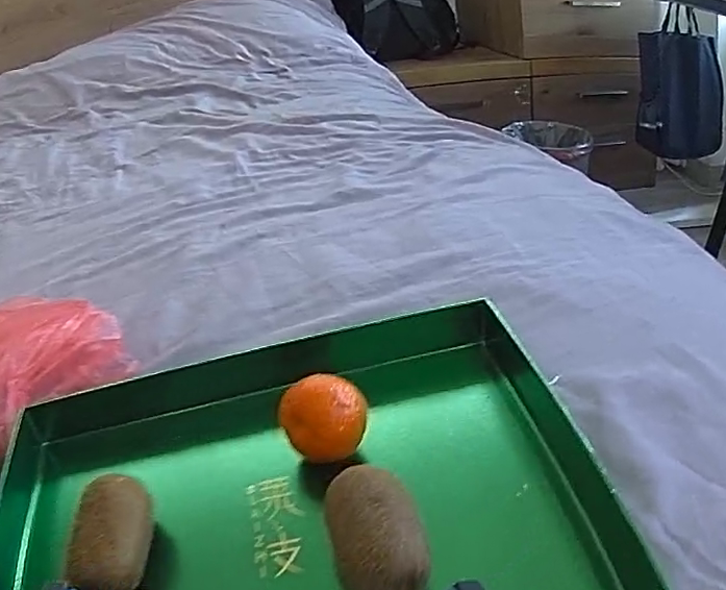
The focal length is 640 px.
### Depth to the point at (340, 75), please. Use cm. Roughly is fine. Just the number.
121

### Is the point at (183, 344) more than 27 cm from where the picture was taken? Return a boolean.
true

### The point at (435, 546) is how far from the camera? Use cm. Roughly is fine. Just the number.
28

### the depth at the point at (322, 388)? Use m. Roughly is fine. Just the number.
0.33

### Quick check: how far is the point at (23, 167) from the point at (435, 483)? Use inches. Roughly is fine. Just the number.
35

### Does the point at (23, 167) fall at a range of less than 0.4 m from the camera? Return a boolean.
false

